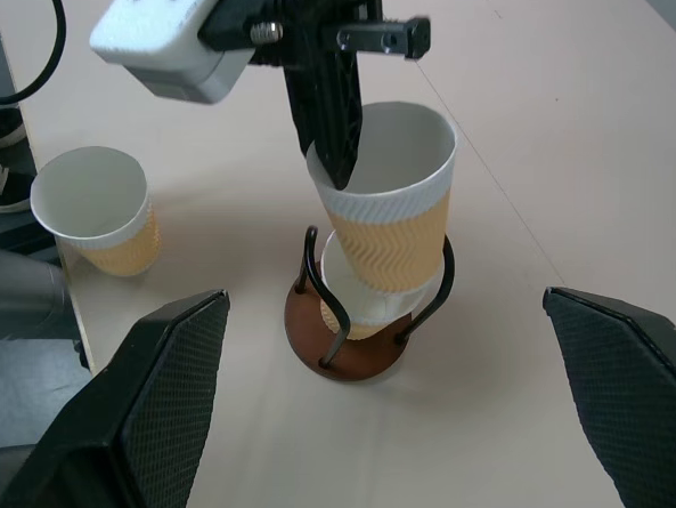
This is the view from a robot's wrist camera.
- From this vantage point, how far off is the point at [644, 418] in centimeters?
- 6.9 centimetres
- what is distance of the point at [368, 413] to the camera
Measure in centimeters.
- 33.2 centimetres
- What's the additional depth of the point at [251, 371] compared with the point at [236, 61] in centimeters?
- 16.9 centimetres
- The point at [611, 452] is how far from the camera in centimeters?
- 7.8 centimetres
